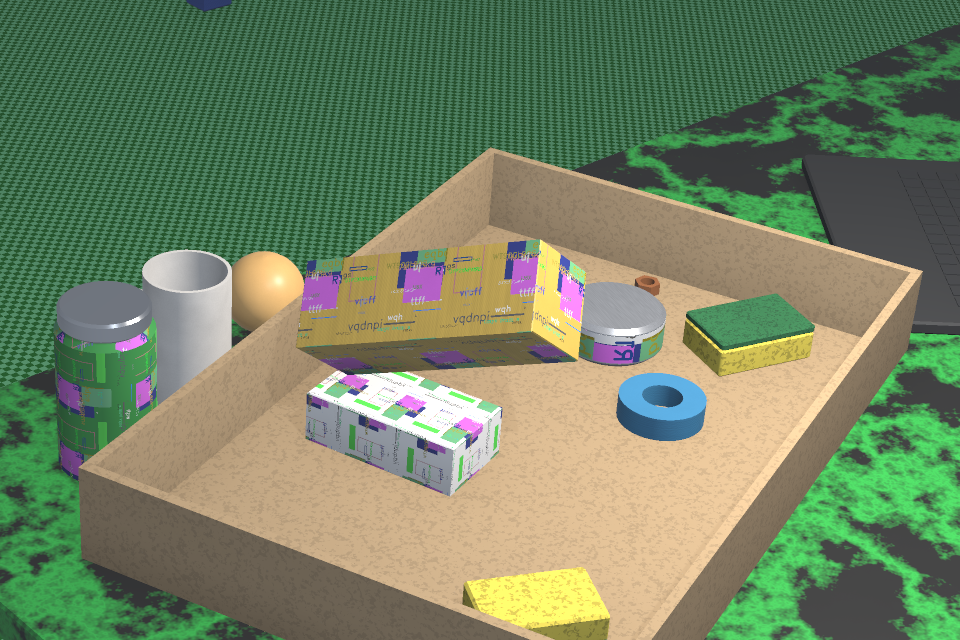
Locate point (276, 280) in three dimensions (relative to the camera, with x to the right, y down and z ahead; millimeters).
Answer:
(-162, -31, 1666)

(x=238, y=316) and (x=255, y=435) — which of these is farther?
(x=238, y=316)

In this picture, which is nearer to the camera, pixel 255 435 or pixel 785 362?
pixel 255 435

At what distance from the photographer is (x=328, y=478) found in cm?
152.8

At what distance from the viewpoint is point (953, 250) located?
1.887 m

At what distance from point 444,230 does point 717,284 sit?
0.787 feet

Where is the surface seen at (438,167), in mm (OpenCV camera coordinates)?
(-68, -248, 3405)

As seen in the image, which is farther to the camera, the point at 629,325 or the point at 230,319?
the point at 629,325

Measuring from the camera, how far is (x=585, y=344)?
168.5cm

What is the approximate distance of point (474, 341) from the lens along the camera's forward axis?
4.775ft

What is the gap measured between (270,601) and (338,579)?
0.207ft

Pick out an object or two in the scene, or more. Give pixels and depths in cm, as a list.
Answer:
- jar (102, 367): 144.7 cm
- can (620, 324): 168.0 cm

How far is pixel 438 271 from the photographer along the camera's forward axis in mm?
1475

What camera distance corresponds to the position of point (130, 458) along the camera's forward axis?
1436mm

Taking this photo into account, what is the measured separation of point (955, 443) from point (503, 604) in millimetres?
451

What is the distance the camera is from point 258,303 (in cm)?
166.4

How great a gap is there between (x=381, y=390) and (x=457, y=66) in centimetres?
226.5

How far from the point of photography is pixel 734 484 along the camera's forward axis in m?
1.556
